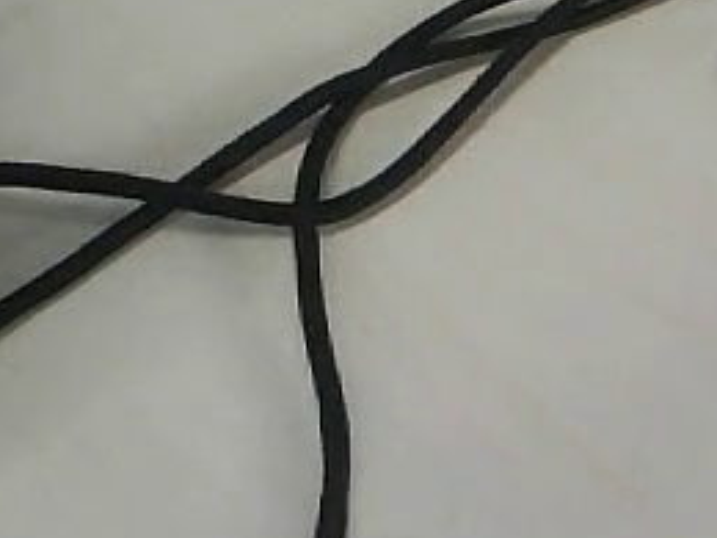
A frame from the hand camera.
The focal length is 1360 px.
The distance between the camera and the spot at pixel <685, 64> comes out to 43.0 centimetres.
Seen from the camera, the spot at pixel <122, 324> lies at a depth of 35.7 centimetres.
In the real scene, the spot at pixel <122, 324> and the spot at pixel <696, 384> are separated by 15.0 centimetres, point to point.
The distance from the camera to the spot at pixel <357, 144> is 39.8 centimetres.
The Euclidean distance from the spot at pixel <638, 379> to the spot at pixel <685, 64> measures 12.4 centimetres.
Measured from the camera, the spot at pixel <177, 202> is 37.4 centimetres away.
